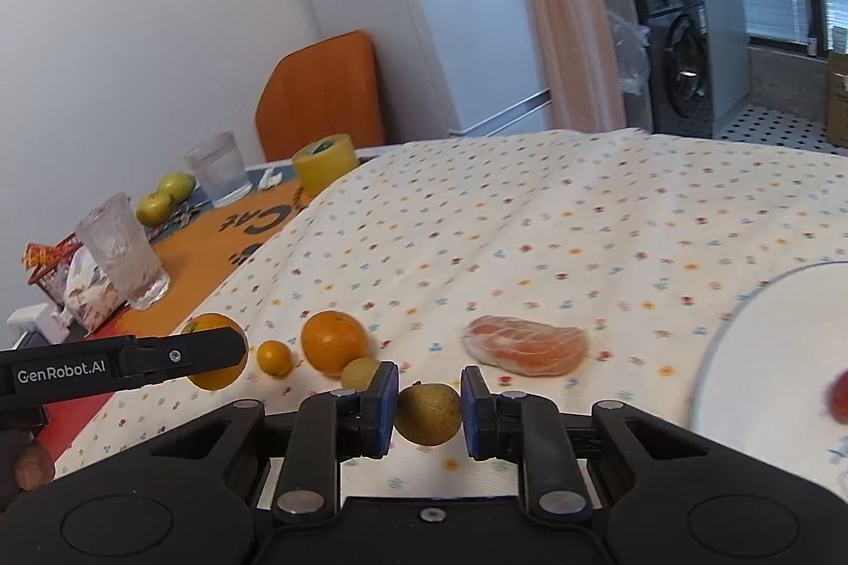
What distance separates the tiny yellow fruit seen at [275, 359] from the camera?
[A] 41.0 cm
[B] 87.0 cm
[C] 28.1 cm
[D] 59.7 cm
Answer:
C
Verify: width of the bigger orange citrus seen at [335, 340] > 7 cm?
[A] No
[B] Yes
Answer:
A
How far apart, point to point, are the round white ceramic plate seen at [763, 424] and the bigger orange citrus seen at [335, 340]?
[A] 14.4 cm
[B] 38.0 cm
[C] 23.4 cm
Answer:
C
